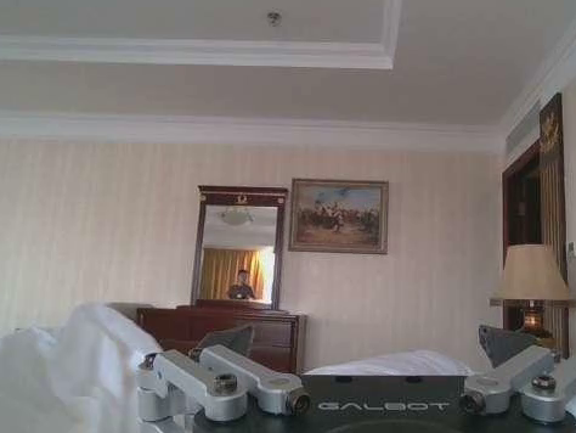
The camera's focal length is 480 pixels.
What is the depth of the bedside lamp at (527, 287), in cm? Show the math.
Actual size ≈ 34.8 cm
Endpoints: (503, 275), (568, 307)
Size in the image = √((568 - 503)² + (307 - 275)²) = 72 px
Distance = focal length × actual size / size in the image = 480 × 34.8 / 72 = 232.0 cm
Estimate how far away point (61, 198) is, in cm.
389.5
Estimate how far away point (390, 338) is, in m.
3.621
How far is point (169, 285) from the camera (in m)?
3.750
